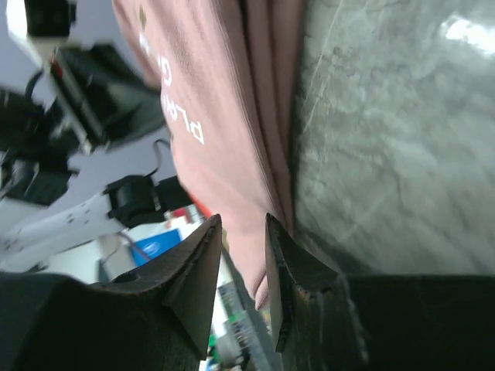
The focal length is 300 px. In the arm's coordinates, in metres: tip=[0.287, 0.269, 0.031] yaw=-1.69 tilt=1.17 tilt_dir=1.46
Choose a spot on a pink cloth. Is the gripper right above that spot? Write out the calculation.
Pink cloth: pixel (220, 57)
Going straight down, the gripper lands at: (252, 218)
Error right in the image ≈ -0.011 m
Error up in the image ≈ 0.078 m
Image right, in the arm's axes = (cos(yaw), sin(yaw)) = (cos(-1.69), sin(-1.69)) = (-0.119, -0.993)
Image up, in the arm's axes = (-sin(yaw), cos(yaw)) = (0.993, -0.119)
Move = error right × image right + error up × image up = -0.011 × (-0.119, -0.993) + 0.078 × (0.993, -0.119) = (0.079, 0.002) m
Goal = tip + move = (0.287, 0.269) + (0.079, 0.002) = (0.366, 0.271) m
Distance to move = √(0.079² + 0.002²) = 0.079 m
Lined up (within 0.02 m)? 0.079 ≥ 0.02, so no
